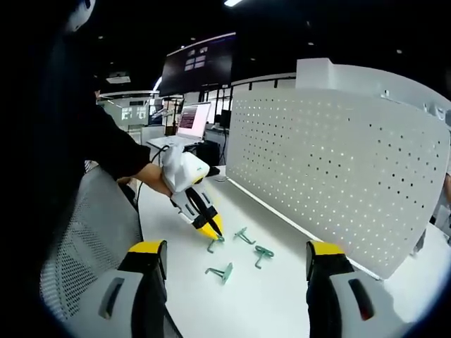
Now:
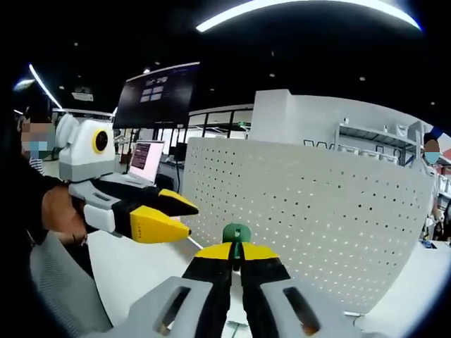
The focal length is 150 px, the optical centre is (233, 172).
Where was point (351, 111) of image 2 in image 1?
[391, 85]
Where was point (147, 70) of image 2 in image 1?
[183, 46]
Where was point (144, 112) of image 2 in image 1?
[189, 78]
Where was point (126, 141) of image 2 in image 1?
[170, 113]
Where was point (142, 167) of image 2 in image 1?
[190, 127]
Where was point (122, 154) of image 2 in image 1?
[167, 126]
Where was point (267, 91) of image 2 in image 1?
[308, 60]
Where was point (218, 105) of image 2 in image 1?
[260, 75]
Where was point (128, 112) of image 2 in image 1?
[173, 80]
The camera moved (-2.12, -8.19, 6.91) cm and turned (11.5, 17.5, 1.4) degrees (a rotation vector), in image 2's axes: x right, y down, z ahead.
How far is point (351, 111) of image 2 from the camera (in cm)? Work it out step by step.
In image 1: (391, 85)
Lens distortion: too large to triangulate
Depth ≈ 193.3 cm
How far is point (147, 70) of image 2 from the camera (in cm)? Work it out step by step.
In image 1: (183, 46)
Lens distortion: too large to triangulate
Depth ≈ 206.1 cm
